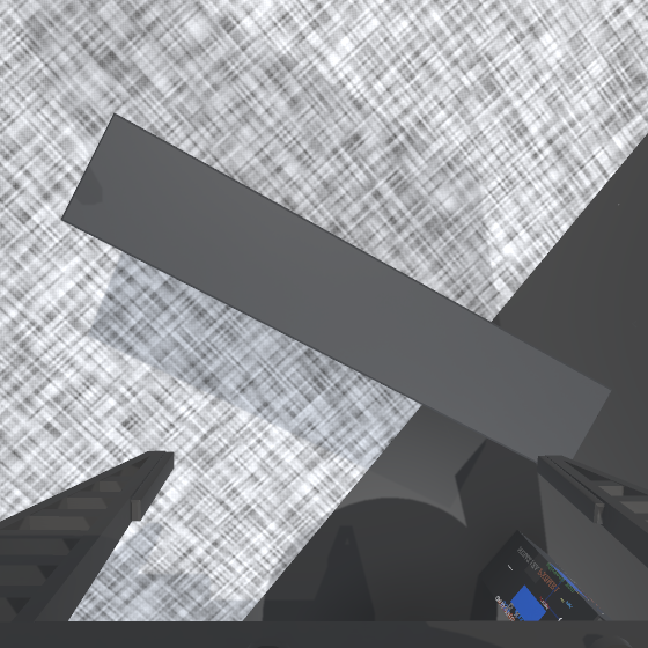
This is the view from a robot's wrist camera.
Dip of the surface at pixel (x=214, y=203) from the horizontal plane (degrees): 0 deg
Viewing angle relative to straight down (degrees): 10 deg
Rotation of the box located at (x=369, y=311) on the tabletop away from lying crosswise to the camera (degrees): 28 deg
